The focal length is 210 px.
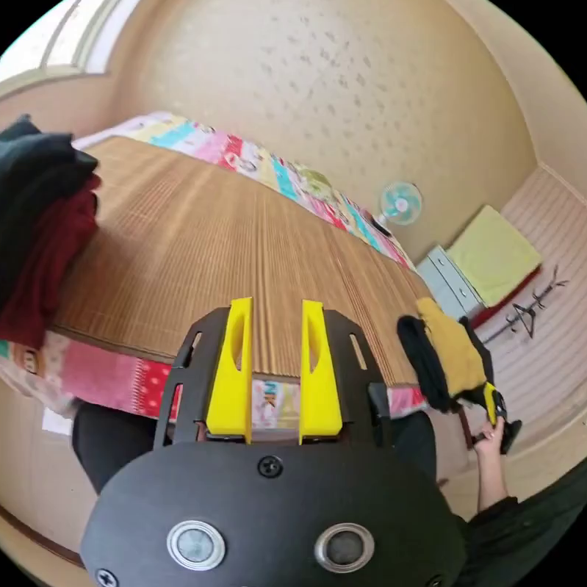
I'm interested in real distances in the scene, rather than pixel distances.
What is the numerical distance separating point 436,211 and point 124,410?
147.13 inches

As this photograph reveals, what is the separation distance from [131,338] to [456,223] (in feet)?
13.463

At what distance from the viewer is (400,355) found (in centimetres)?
83.6

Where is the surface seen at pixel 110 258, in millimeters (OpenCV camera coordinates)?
(-467, -97, 402)

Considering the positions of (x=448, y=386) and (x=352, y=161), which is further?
(x=352, y=161)

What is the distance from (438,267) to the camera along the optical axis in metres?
3.020

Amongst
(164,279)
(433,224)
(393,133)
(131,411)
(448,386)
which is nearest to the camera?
(131,411)

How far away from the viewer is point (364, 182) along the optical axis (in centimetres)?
234.7

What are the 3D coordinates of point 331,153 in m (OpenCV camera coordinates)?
(0.453, -1.609, 2.066)

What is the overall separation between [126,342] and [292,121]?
95.52 inches

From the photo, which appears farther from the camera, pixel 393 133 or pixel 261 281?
pixel 393 133

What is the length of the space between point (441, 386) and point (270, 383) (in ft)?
2.346

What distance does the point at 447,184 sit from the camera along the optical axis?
2.296m

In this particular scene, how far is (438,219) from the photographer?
2718 millimetres

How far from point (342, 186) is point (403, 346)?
2.171 m

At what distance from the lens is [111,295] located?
0.357 metres

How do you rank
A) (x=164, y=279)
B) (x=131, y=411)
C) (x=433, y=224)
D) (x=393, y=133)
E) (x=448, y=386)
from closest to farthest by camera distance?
1. (x=131, y=411)
2. (x=164, y=279)
3. (x=448, y=386)
4. (x=393, y=133)
5. (x=433, y=224)

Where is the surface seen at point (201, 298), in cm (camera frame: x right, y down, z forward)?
(-23.3, 1.1, 49.5)

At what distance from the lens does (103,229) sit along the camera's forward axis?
0.433 meters

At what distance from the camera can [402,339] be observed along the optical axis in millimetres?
894

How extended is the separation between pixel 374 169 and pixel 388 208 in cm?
52.7

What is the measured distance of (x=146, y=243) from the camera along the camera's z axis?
49.4 centimetres

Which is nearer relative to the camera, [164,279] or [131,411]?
[131,411]
